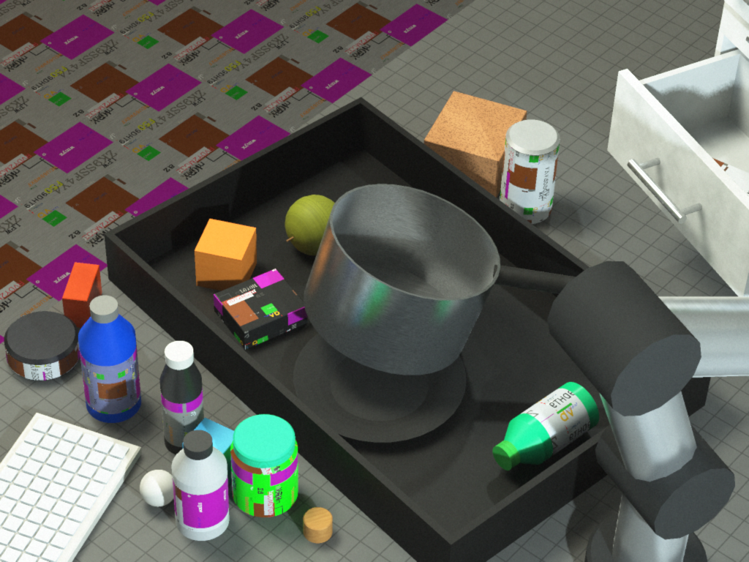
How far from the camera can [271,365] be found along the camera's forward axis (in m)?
2.240

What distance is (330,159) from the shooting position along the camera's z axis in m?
2.496

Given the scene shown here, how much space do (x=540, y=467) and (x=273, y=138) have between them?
1.442 metres

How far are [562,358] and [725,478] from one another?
15.98 inches

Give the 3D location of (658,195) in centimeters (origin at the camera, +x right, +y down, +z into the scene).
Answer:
(31.5, -9.5, 216.0)

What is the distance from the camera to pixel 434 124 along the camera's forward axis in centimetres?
246.2

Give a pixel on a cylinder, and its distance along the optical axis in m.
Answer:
[317,525], 2.049 m

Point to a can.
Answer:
(530,169)

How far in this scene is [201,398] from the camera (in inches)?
82.75

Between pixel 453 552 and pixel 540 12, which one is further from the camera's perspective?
pixel 540 12

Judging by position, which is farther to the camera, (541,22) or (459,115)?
(541,22)

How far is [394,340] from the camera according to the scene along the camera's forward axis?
213.2 centimetres

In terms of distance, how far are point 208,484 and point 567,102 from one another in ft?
2.831

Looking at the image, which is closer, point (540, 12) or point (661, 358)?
point (661, 358)

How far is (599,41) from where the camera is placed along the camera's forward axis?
2.699m

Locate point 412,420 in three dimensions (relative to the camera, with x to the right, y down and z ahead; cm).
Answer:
(4.3, 15.6, 217.2)

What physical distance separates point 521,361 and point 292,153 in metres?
0.412

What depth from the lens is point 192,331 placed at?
7.283ft

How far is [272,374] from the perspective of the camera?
87.81 inches
